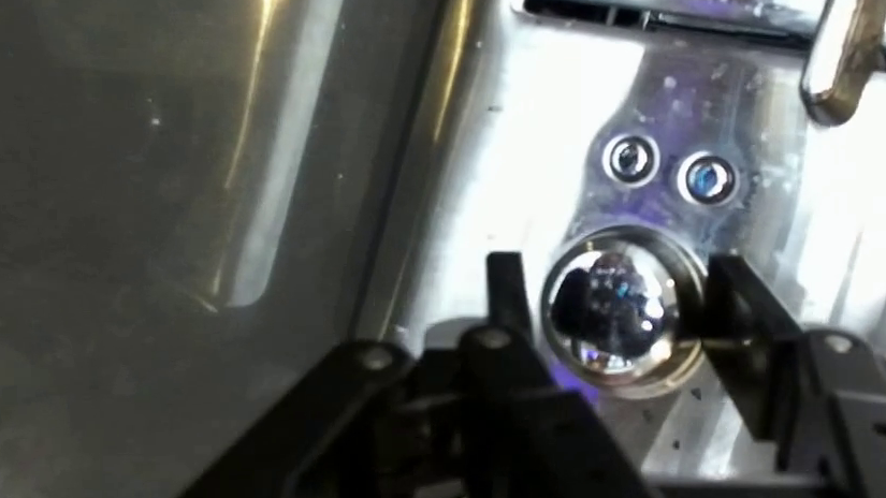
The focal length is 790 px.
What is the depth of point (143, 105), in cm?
19.1
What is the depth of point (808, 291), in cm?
17.2
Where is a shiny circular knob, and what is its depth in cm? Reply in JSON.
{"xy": [623, 288], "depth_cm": 18.1}
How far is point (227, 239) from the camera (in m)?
0.220
